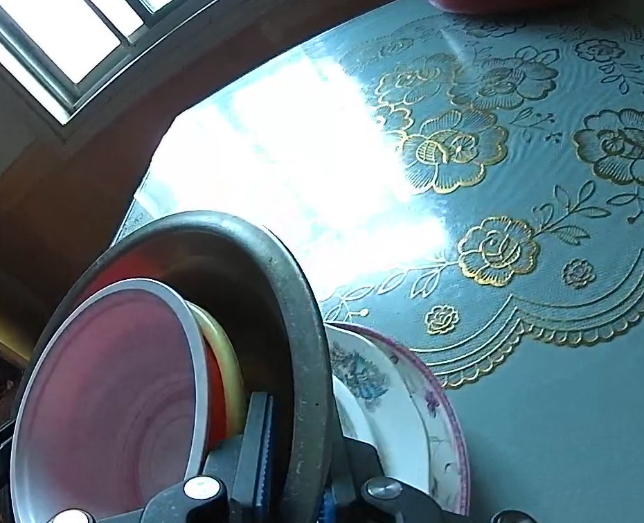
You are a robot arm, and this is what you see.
Estimate how far from the lens the surface at x=505, y=521 is. Use cm. -> 6.4 cm
Estimate how far from the lens the surface at x=384, y=118 is. Use cm. -> 43.0 cm
The surface at x=216, y=280 — depth? Use cm. -> 14.4 cm
Along the optical axis, what's the offset from the surface at x=197, y=497 to the surface at x=111, y=86? Use cm. -> 135.3 cm
What distance is there between the surface at x=352, y=259 and the surface at x=505, y=521? Use cm. -> 26.3 cm
is the surface at x=464, y=115 further away than 20 cm from cam
Return a boolean. -> true
Guess how far the surface at x=352, y=259 is from the lens. Use cm. -> 32.1 cm
